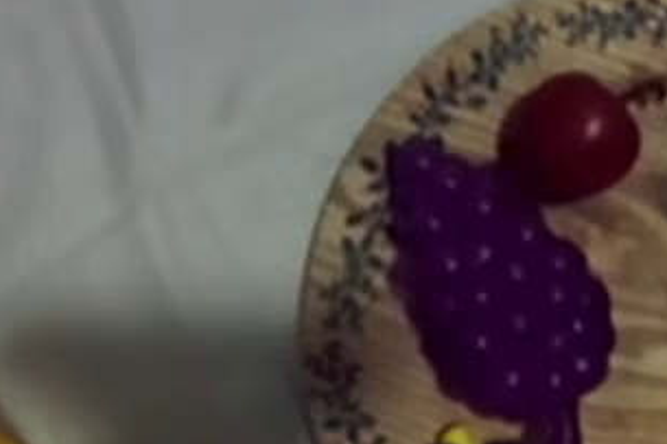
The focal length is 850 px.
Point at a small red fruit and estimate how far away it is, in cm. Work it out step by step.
Pixel: (569, 127)
Endpoints: (502, 130), (639, 146)
Size in the image = √((639 − 502)² + (146 − 130)²) = 138 px
Actual size ≈ 5.6 cm
Depth = focal length × actual size ÷ size in the image = 850 × 5.6 ÷ 138 = 34.5 cm
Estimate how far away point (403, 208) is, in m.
0.325
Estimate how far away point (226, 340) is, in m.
0.353
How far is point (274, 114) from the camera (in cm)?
36.4
